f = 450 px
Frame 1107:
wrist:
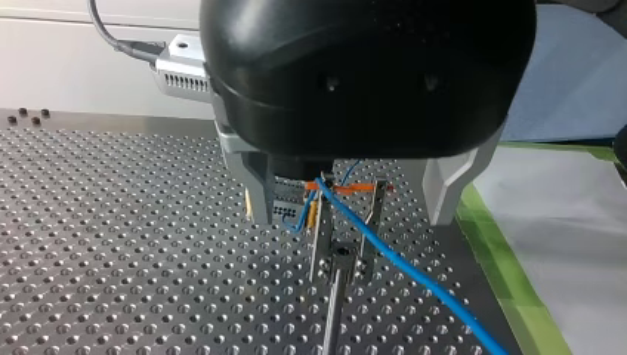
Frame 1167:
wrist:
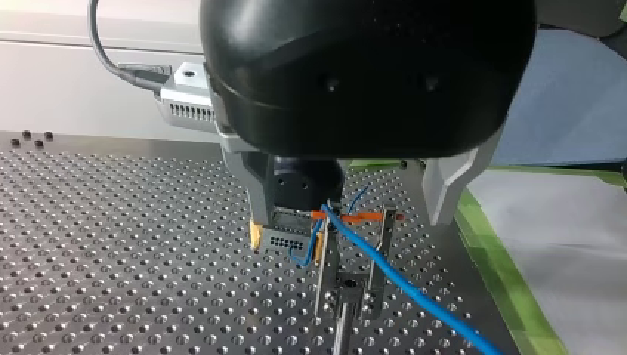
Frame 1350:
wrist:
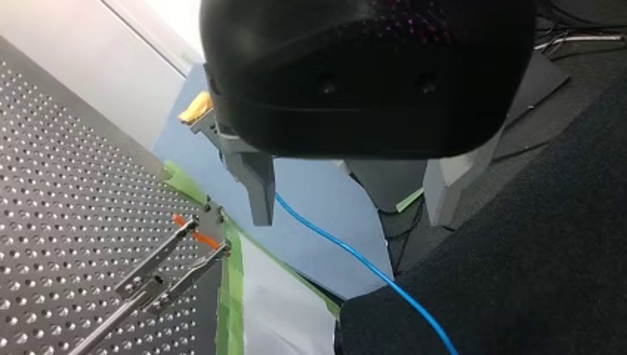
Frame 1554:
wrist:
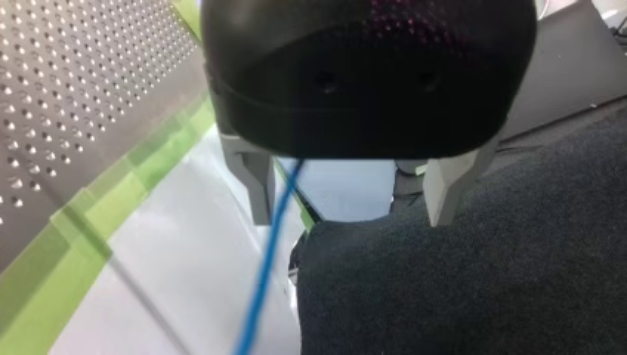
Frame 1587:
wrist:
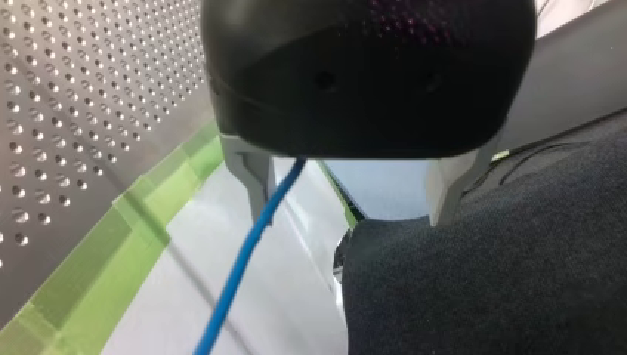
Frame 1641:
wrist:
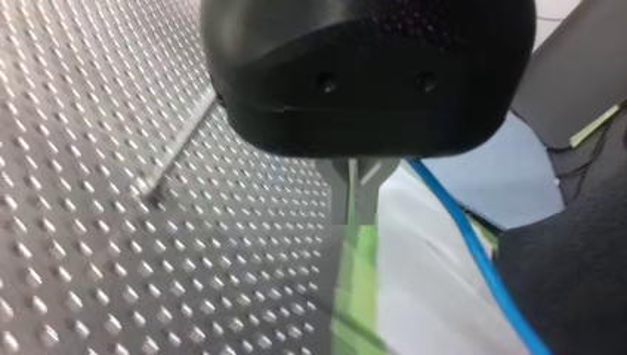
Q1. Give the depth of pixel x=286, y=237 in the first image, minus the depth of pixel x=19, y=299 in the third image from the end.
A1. 0.175 meters.

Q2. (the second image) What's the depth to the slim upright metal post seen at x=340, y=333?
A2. 0.226 meters.

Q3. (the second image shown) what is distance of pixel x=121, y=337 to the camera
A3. 0.332 meters.

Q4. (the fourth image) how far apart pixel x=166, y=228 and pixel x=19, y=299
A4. 0.166 meters.

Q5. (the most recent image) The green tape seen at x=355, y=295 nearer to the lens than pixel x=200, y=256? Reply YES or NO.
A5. NO.

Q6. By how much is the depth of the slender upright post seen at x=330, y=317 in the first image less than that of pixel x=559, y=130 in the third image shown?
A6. 0.833 meters.

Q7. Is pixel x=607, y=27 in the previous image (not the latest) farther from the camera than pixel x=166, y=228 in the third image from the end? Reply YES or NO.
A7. YES.

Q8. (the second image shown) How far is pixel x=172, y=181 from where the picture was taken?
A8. 0.548 meters.

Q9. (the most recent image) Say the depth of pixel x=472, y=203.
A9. 0.817 meters.

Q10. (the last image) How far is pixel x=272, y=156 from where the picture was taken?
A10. 0.440 meters.

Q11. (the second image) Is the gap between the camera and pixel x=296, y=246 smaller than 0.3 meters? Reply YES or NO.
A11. NO.

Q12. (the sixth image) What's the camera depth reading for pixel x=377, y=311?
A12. 0.373 meters.

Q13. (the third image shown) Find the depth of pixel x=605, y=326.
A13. 0.619 meters.

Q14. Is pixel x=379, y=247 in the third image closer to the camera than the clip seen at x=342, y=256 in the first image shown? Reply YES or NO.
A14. NO.

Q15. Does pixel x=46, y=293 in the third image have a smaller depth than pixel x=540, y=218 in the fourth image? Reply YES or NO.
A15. YES.

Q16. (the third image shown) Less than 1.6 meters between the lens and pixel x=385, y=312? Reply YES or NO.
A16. YES.

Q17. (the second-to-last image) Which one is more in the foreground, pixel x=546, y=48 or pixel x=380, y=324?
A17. Pixel x=380, y=324.

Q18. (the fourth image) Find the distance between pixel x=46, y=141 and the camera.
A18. 0.326 meters.

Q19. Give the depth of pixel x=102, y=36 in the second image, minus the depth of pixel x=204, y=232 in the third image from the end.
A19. 0.539 meters.

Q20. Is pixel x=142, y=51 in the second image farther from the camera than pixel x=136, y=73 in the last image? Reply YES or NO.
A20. YES.

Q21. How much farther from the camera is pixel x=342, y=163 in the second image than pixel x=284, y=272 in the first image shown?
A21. 0.233 meters.

